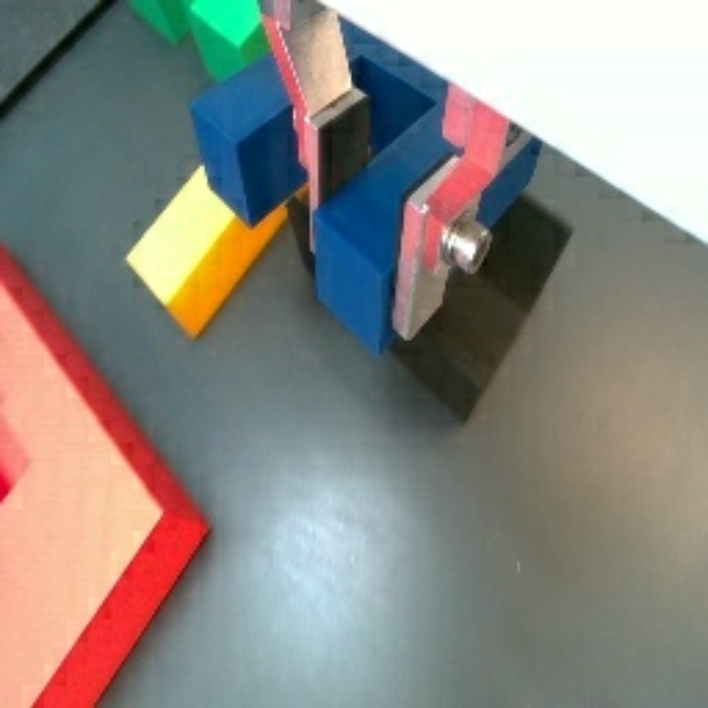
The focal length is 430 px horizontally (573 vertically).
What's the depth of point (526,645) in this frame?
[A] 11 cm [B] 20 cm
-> B
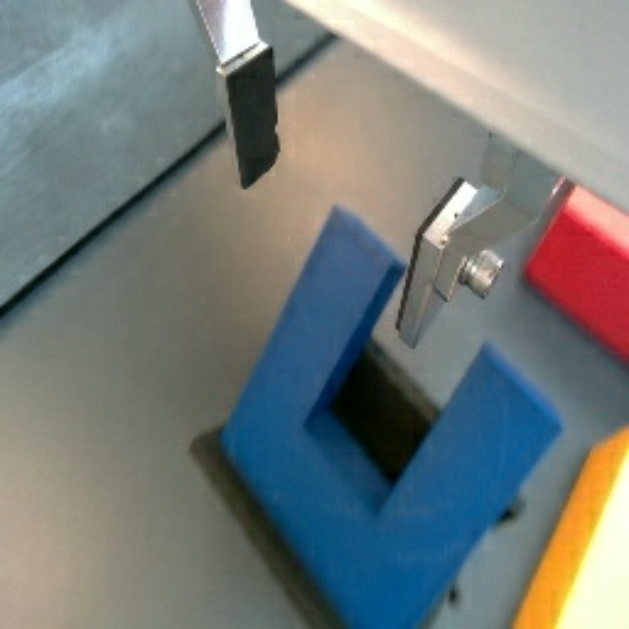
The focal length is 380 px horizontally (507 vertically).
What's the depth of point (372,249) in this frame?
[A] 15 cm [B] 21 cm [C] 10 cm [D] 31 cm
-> A
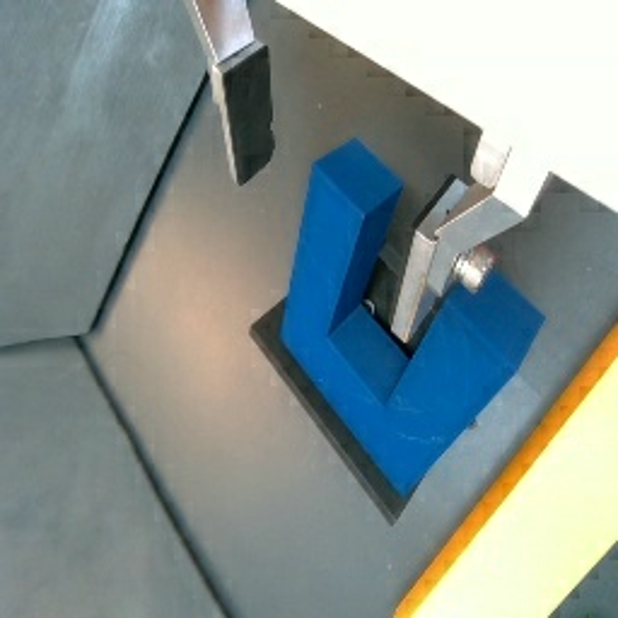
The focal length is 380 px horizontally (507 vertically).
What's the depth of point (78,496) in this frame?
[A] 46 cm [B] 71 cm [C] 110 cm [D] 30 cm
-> D
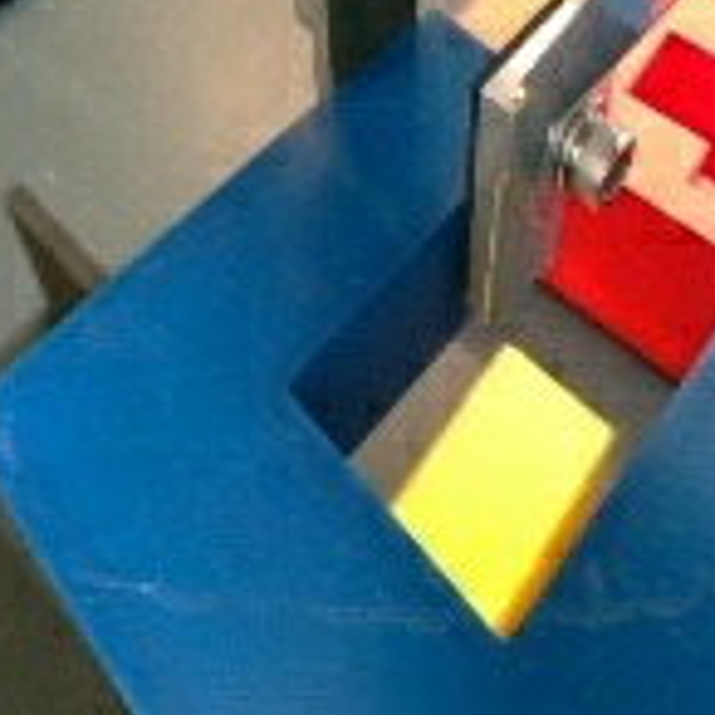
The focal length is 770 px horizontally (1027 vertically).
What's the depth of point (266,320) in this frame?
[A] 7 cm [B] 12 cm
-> B
